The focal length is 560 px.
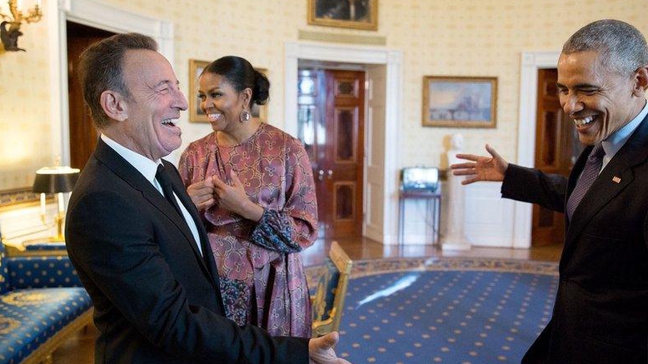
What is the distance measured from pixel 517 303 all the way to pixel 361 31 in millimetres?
4660

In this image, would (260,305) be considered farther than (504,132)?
No

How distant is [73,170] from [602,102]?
4.31 metres

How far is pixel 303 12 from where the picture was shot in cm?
802

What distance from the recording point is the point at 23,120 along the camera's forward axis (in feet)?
16.3

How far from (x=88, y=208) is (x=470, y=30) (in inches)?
317

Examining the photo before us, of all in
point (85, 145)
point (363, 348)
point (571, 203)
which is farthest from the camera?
point (85, 145)

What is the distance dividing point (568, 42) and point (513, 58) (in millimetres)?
7230

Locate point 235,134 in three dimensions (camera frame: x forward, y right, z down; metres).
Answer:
(2.46, -0.38, -0.20)

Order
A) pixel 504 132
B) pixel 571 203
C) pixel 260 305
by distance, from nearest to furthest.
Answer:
pixel 571 203 → pixel 260 305 → pixel 504 132

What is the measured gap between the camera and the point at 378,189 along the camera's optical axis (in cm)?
887

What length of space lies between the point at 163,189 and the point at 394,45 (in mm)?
7391

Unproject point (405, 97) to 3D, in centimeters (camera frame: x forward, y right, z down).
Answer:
(858, 124, -129)

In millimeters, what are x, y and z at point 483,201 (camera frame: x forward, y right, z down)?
(8616, 2464, 297)

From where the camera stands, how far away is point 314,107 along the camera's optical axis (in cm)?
908

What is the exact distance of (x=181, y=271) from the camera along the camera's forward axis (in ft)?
4.64

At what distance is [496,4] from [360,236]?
4.15m

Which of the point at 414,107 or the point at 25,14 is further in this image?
the point at 414,107

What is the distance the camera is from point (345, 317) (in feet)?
16.7

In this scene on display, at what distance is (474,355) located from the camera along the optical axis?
418cm

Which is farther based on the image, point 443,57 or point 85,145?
point 443,57

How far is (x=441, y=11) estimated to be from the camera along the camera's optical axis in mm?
8495

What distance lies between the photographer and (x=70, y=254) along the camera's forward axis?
1342 millimetres
